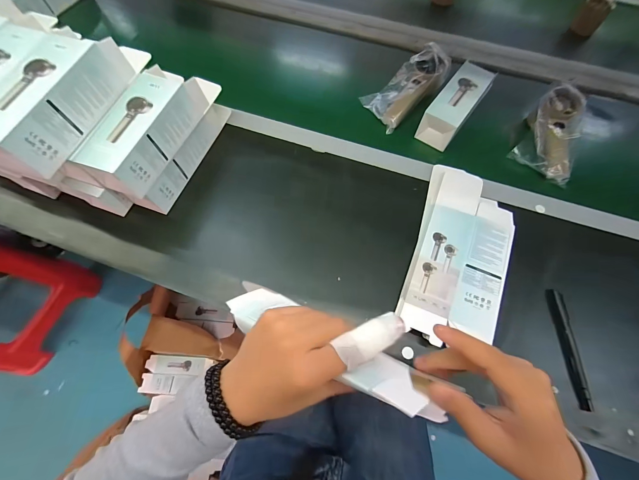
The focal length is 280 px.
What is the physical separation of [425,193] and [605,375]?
389mm

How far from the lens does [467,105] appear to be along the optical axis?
1.588 feet

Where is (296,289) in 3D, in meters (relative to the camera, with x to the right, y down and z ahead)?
(-0.037, 0.082, 0.471)

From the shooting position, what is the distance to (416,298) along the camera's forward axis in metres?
0.378

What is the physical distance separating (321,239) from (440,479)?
0.503m

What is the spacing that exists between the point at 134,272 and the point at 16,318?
4.288 ft

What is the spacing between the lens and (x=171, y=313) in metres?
1.037

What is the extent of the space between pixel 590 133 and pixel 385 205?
19.21 inches

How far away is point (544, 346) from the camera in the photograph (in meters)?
0.405

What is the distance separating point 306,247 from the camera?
482mm

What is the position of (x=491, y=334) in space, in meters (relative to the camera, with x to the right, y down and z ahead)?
(0.217, 0.119, 0.359)

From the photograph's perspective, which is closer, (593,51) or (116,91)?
(116,91)

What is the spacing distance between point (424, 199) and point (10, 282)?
1.587m

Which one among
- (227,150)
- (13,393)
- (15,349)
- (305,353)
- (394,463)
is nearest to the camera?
(305,353)

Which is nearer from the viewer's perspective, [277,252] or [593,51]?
[277,252]

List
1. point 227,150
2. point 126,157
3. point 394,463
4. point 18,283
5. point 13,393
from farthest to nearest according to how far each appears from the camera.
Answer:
point 13,393 → point 18,283 → point 227,150 → point 394,463 → point 126,157

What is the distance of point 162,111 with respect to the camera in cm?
38.3

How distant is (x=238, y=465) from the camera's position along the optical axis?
16.33 inches

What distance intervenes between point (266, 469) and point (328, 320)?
0.302 meters

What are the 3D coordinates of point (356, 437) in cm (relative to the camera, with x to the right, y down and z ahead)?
(5.4, 28.9, 41.7)

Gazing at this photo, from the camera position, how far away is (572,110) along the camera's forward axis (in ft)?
1.616

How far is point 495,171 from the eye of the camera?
23.86 inches
